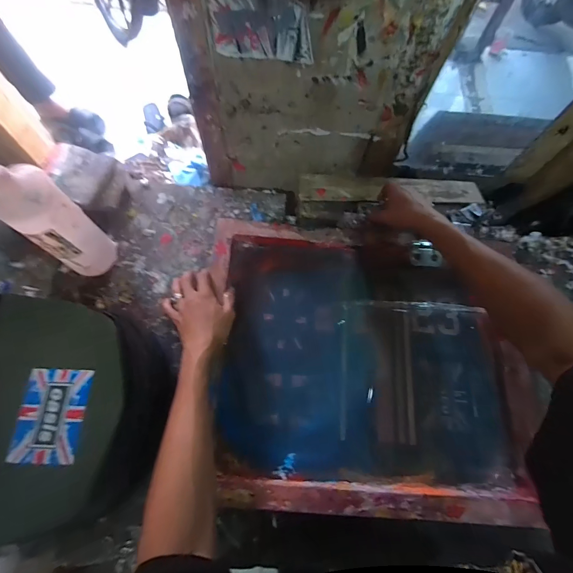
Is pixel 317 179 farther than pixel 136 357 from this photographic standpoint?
Yes

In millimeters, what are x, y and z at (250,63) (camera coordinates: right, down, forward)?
(-57, -348, 508)

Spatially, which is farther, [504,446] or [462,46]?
[462,46]

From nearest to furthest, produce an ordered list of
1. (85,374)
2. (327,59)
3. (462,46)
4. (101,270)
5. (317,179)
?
(85,374), (327,59), (101,270), (317,179), (462,46)

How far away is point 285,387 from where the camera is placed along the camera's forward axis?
557mm

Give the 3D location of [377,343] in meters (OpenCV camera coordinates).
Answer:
(0.162, 0.101, 0.578)

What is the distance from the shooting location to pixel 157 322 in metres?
0.59

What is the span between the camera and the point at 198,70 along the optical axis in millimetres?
524

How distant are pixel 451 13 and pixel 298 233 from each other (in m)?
0.38

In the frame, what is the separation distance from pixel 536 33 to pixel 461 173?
2.05m

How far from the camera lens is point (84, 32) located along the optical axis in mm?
1870

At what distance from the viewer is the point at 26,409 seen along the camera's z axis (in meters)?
0.42

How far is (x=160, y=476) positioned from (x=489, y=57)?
2.77m

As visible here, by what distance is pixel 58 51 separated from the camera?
177.7cm

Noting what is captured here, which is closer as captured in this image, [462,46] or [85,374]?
[85,374]

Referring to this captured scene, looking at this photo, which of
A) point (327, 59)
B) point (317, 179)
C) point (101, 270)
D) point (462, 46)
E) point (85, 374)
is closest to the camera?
point (85, 374)

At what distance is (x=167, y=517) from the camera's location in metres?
0.33

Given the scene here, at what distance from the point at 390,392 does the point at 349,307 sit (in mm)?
161

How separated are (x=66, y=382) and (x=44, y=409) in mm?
39

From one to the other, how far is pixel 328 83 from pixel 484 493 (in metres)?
0.68

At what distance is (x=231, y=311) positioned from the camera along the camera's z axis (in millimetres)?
530

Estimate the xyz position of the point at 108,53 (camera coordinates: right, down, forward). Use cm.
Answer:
(-102.8, -134.9, 188.4)

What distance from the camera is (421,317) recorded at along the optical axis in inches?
23.97
